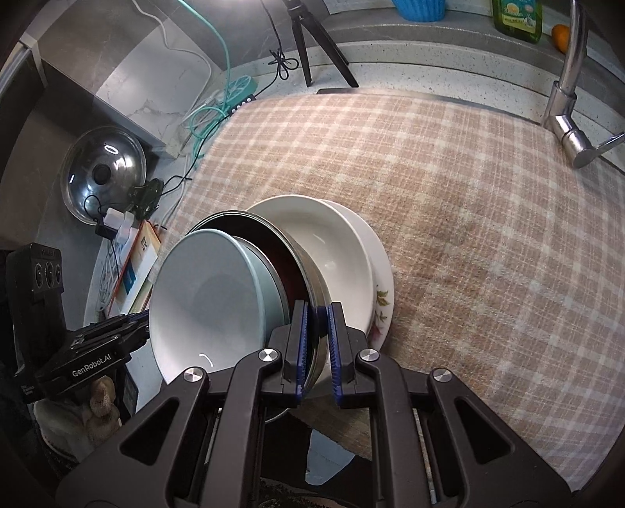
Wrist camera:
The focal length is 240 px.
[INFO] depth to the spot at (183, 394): 56 mm
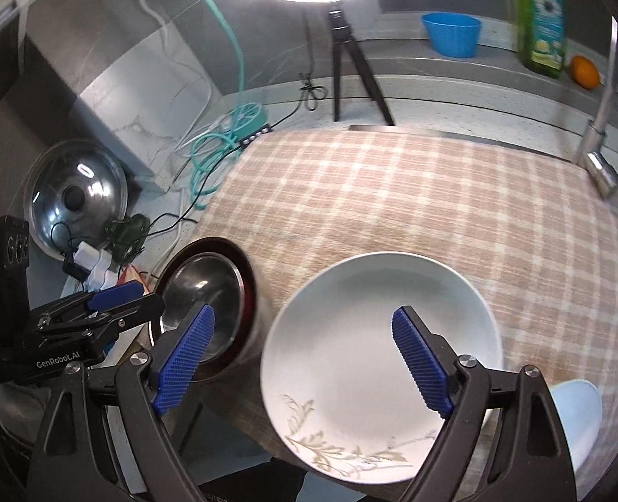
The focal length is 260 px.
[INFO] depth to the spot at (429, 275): 181 mm
